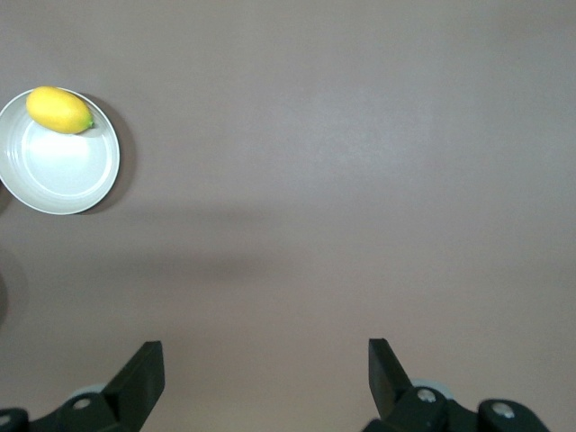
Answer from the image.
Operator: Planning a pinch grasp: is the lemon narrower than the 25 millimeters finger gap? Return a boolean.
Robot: False
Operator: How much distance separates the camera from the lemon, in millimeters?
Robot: 492 millimeters from the camera.
